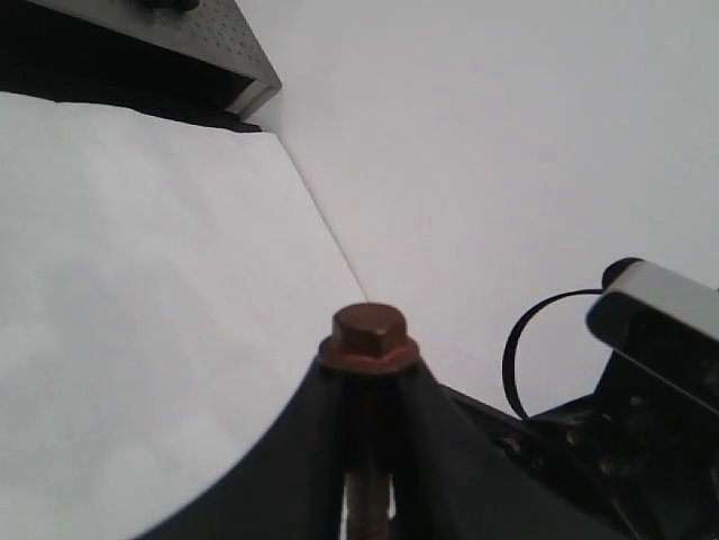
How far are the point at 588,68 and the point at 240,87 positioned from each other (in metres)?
0.428

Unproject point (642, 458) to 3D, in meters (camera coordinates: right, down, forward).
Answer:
(0.094, 0.071, 0.187)

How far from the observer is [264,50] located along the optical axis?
803 millimetres

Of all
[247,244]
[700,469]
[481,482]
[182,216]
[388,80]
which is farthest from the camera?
[388,80]

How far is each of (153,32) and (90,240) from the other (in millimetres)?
259

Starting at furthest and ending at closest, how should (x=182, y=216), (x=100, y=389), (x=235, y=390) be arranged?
(x=182, y=216) → (x=235, y=390) → (x=100, y=389)

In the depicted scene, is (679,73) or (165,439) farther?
(679,73)

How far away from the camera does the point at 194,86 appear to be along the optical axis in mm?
684

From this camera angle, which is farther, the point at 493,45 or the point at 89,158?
the point at 493,45

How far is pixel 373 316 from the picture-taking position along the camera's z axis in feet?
0.346

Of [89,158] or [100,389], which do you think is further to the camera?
[89,158]

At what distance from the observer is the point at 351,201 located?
76.1cm

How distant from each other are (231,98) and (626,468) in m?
0.681

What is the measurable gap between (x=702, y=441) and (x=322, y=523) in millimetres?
164

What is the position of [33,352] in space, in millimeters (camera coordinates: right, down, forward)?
(-213, 70, 365)

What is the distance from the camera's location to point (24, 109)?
46.3cm

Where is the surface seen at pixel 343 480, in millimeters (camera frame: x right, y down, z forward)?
(-3, 45, 106)

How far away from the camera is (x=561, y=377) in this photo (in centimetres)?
66.0

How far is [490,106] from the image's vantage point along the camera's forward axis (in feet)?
2.204

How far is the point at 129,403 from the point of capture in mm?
403

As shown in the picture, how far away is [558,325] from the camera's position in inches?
25.83

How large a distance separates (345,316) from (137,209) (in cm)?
45.4

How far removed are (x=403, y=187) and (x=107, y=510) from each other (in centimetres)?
49.6
